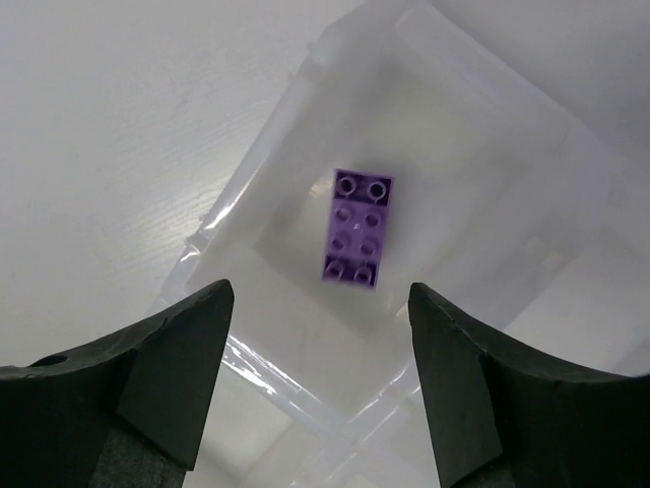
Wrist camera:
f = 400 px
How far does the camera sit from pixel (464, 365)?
86 mm

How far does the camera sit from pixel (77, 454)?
64 mm

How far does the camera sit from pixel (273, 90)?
231 mm

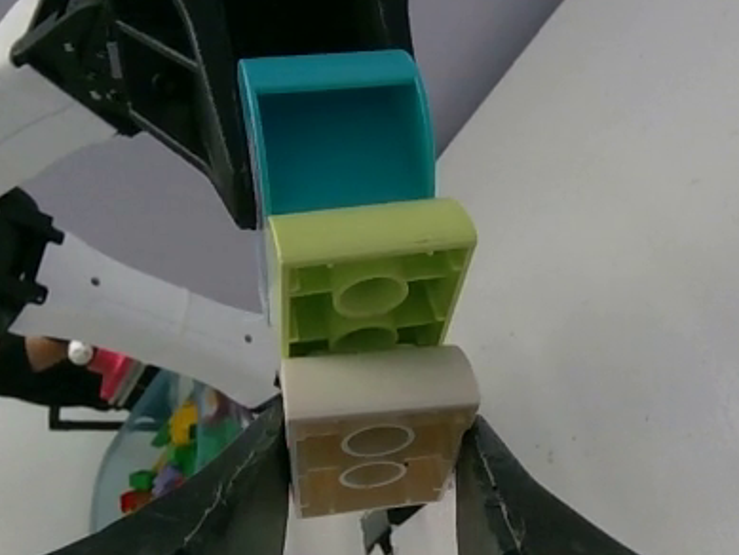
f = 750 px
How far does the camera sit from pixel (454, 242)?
115 mm

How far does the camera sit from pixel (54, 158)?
383 mm

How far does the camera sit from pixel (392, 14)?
173 mm

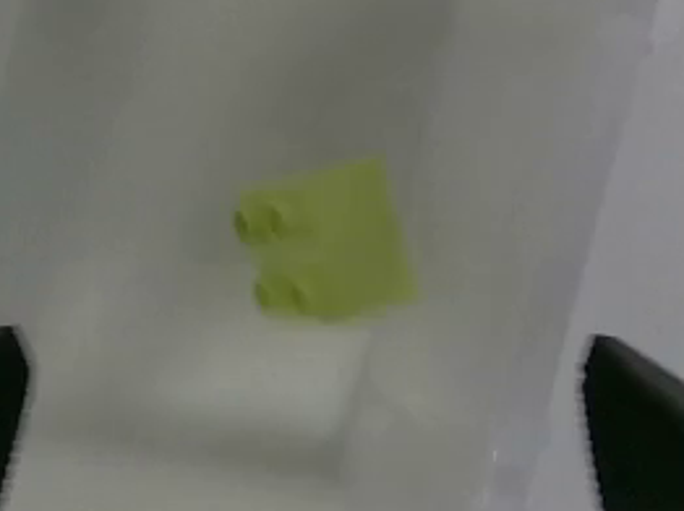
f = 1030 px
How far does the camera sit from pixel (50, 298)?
237 mm

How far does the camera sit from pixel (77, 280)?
237 mm

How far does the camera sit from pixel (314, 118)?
242 mm

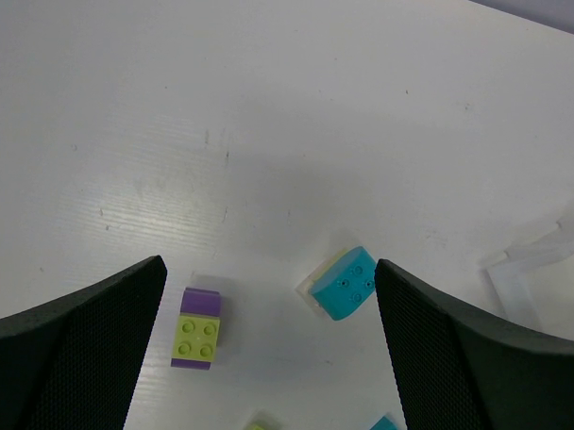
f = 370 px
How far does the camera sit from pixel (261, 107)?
392 mm

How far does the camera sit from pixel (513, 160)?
455 mm

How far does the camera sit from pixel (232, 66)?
391 mm

